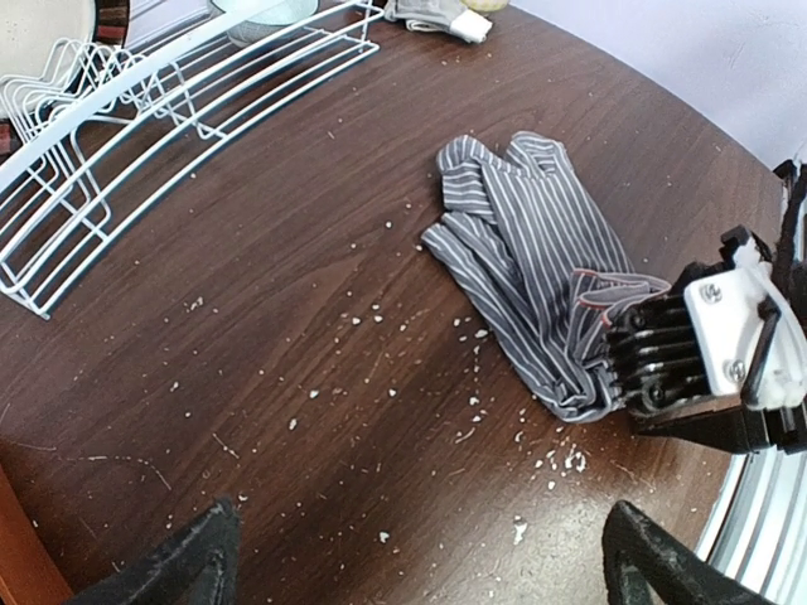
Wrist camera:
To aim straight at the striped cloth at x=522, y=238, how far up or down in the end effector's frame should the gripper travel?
Up 2.6 centimeters
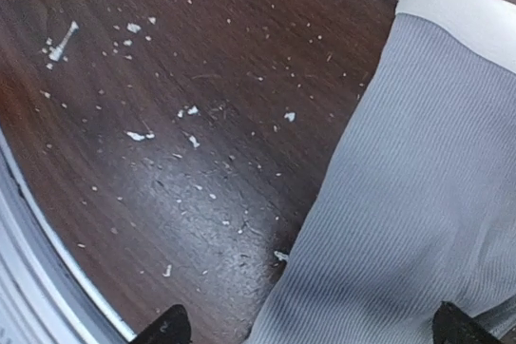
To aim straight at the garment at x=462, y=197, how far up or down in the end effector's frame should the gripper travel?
Up 1.7 centimeters
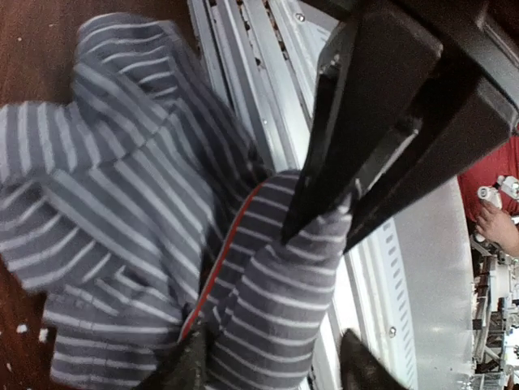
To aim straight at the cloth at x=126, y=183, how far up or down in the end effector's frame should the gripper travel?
Up 5.3 centimeters
